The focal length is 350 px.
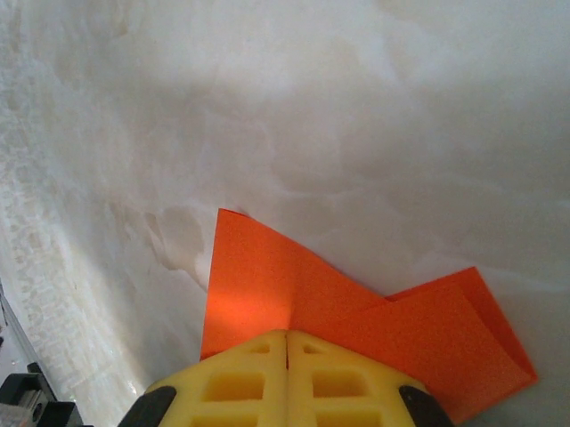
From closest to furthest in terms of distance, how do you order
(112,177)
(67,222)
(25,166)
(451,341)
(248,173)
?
1. (451,341)
2. (248,173)
3. (112,177)
4. (67,222)
5. (25,166)

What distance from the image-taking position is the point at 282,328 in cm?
9.1

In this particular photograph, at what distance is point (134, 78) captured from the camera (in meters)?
0.12

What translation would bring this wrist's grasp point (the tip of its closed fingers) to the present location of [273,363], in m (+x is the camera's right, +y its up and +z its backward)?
(-0.003, 0.005, 0.021)

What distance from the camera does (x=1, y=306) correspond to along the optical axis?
22.83 inches

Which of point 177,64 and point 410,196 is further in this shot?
point 177,64

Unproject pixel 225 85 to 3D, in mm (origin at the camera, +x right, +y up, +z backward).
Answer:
(-15, 34, -91)

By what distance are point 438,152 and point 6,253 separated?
20.81 inches

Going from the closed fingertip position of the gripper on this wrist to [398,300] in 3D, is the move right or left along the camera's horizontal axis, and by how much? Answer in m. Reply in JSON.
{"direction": "right", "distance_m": 0.022}

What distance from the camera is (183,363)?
0.472 ft

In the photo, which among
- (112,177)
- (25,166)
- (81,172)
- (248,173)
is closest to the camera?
(248,173)

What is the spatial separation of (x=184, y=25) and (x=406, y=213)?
0.263 ft

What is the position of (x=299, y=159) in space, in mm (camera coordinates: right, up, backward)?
(3, 13, -79)

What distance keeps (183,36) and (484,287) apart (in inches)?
3.83

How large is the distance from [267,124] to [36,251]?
308 millimetres

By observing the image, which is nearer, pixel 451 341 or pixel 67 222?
pixel 451 341

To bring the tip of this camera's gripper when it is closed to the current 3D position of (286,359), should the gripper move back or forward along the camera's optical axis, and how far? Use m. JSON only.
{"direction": "back", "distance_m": 0.019}

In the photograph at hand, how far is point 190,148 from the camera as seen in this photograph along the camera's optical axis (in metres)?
0.11

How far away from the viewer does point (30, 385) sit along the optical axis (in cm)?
12.9

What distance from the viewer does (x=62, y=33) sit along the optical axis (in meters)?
0.16

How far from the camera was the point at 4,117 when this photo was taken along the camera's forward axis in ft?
0.93

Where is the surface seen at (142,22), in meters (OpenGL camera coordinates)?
(-0.046, 0.063, -0.112)

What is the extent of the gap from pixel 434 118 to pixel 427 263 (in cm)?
2.5

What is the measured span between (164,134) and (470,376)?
10.7 cm

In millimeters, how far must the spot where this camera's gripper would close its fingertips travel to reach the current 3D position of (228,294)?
24

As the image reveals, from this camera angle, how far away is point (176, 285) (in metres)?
0.13

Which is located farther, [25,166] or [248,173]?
[25,166]
